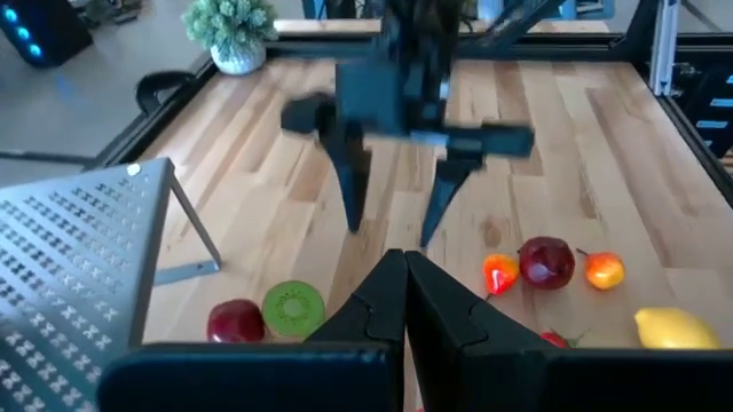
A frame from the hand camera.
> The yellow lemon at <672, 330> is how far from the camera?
27.0 cm.
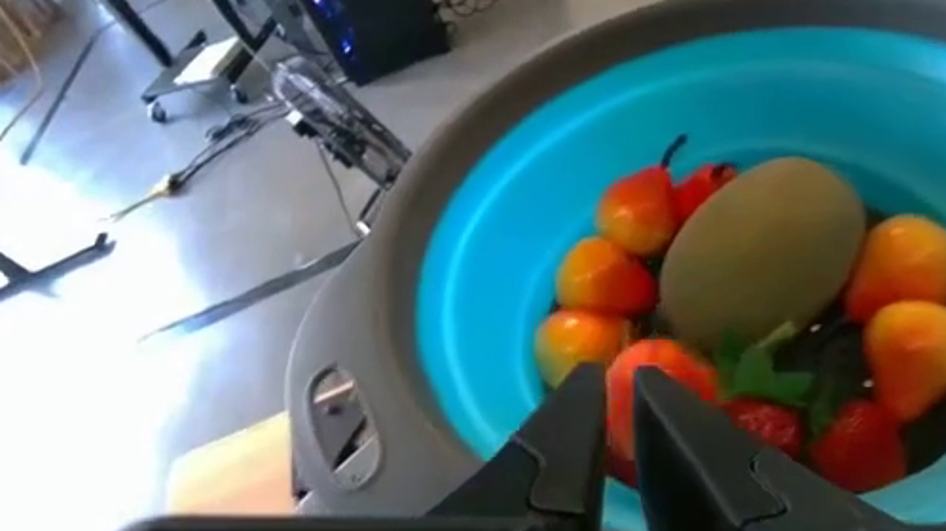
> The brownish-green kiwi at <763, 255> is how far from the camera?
18.0 cm.
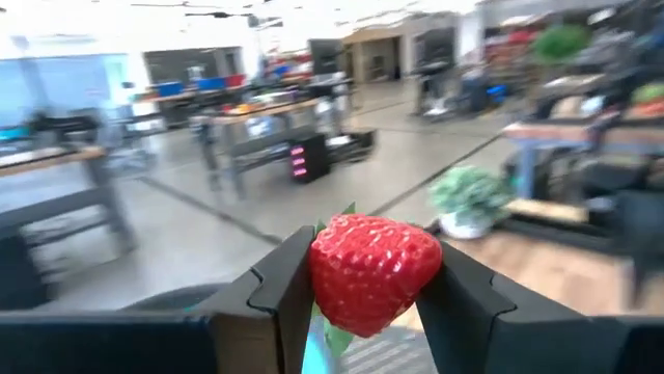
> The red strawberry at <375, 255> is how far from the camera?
8.1 cm.
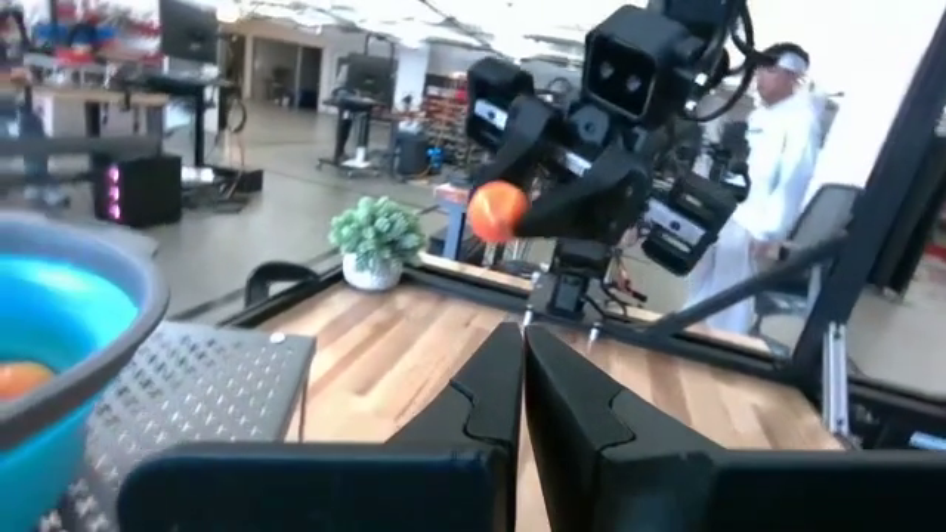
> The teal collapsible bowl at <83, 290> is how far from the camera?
21.4 cm.
